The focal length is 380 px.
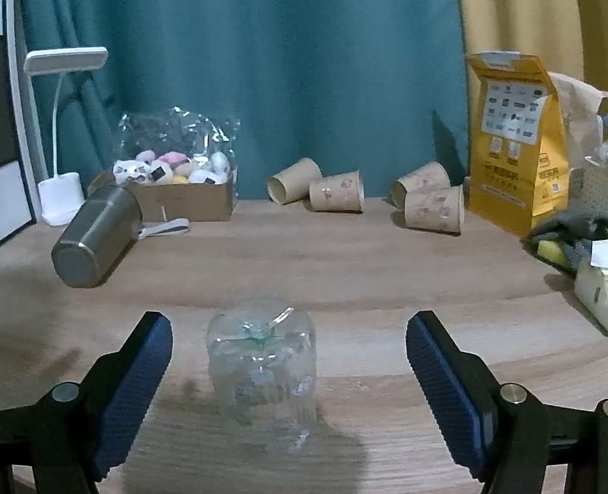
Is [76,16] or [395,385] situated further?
[76,16]

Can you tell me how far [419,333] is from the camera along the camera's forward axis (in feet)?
0.345

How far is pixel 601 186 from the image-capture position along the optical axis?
41.6 centimetres

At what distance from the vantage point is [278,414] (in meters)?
0.205

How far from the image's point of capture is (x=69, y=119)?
606mm

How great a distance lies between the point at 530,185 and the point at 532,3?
1.183 feet

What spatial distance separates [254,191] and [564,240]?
21.14 inches

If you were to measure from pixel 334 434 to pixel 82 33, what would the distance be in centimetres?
75.3

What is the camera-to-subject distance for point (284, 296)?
1.360ft

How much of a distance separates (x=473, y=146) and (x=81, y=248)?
1.909ft

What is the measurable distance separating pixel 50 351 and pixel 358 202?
0.477 m

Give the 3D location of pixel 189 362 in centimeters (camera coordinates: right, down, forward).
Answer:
(-10.0, 10.4, 31.8)

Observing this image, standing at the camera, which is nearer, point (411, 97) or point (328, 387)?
point (328, 387)

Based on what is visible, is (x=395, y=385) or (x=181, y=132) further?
(x=181, y=132)

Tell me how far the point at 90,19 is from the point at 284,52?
387 millimetres

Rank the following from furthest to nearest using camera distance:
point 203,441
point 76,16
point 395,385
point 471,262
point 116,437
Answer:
point 76,16, point 471,262, point 395,385, point 203,441, point 116,437

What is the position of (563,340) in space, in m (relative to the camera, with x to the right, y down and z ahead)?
(0.250, 0.095, 0.300)

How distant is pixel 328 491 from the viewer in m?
0.206

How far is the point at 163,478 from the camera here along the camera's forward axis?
20.8cm

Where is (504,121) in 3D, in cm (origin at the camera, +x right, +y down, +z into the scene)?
(29.7, -17.8, 48.4)

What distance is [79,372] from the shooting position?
291 mm

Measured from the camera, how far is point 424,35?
0.571 metres

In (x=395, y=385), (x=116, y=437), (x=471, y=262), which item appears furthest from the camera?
(x=471, y=262)
